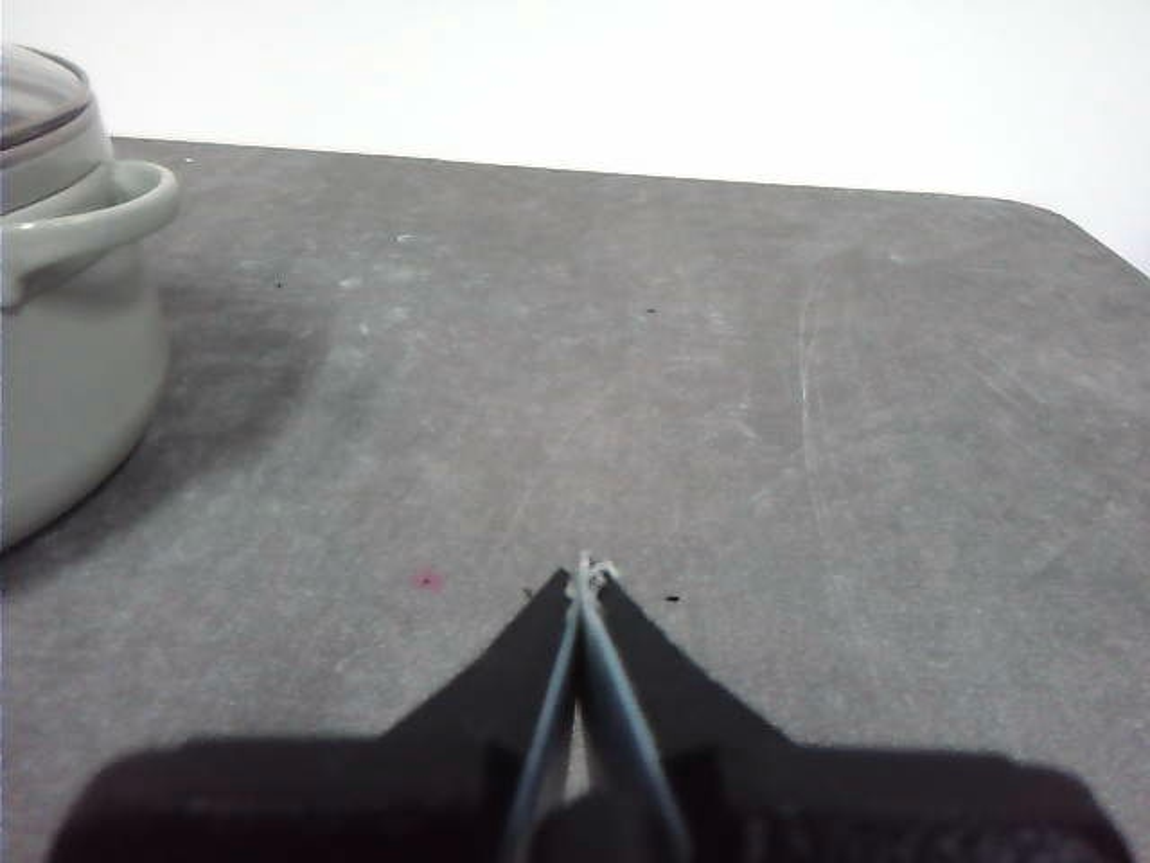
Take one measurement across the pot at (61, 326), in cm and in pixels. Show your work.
Real span ~ 14.7 cm
Opposite edges: (89, 87), (89, 493)
Span in the image = 493 - 87 = 406 px
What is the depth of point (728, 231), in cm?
62.2
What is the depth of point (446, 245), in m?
0.559
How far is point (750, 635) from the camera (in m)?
0.282
